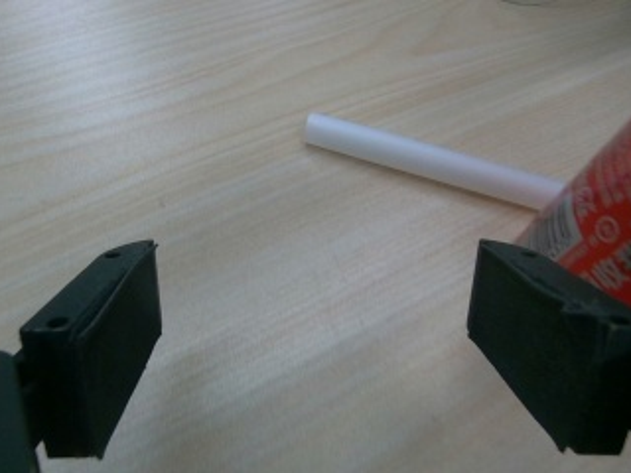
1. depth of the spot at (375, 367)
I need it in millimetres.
roughly 125 mm
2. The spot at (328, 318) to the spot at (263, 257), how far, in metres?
roughly 0.029 m
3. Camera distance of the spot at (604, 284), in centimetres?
roughly 9.9 cm
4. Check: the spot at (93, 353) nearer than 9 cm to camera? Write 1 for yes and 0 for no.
1
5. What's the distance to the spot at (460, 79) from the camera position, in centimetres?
roughly 20.5 cm
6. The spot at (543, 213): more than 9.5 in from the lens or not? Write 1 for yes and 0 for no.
0
